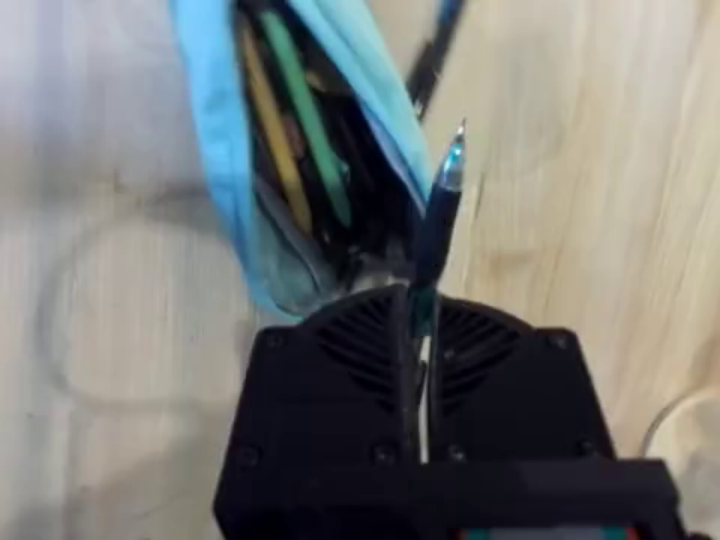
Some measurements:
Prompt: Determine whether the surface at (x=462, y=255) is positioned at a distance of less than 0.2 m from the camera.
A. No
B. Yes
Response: A

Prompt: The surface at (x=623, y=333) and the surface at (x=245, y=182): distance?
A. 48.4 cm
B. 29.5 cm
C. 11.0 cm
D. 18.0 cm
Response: B

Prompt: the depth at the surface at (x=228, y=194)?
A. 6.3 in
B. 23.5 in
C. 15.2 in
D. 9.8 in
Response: D

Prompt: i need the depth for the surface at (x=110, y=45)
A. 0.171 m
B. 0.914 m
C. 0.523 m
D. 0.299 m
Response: D

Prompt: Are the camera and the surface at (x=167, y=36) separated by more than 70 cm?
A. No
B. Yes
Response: A

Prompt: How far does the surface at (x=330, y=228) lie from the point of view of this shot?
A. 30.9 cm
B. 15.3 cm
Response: A

